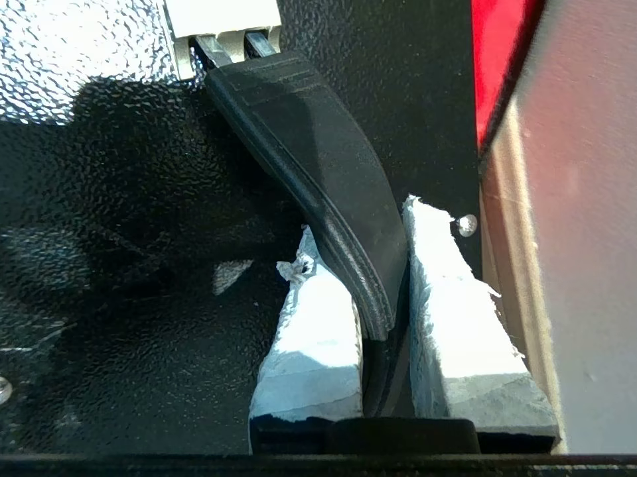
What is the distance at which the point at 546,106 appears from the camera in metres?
0.304

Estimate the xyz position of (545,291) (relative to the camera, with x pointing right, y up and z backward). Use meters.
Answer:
(0.205, -0.048, -0.374)

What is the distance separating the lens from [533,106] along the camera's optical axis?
0.314 meters

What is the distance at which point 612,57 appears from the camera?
249 millimetres

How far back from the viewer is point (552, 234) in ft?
1.129

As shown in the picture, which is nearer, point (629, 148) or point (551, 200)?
point (629, 148)

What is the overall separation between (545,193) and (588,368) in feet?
0.533

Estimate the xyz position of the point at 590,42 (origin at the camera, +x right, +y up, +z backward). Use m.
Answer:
(0.171, 0.124, -0.258)

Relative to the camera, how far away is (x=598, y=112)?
27.0 centimetres

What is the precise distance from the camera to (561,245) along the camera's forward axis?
0.340 m

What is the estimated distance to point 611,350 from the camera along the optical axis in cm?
33.2

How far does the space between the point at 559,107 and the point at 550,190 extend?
2.60 inches

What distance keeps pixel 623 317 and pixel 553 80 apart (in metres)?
0.185

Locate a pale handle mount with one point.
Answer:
(222, 16)

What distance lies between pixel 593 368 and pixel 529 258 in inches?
4.24

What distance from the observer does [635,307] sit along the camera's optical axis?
29.8cm
